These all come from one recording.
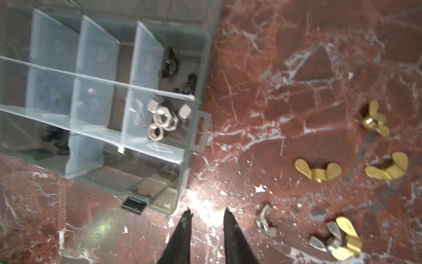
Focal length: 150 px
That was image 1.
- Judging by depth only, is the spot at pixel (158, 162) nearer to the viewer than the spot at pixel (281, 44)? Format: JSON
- {"answer": false}
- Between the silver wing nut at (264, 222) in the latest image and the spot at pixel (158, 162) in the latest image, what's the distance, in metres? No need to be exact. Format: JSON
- {"answer_m": 0.16}
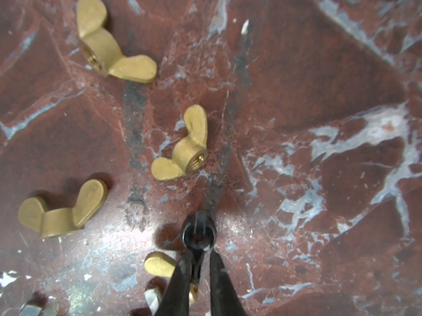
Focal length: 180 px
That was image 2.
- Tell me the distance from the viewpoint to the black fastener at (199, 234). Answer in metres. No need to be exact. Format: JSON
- {"answer_m": 0.10}
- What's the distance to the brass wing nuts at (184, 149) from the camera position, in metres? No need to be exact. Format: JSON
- {"answer_m": 0.08}
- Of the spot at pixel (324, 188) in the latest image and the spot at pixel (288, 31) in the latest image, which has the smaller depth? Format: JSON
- {"answer": "spot at pixel (288, 31) in the latest image"}
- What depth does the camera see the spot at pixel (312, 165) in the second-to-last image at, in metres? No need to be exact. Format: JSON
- {"answer_m": 0.19}
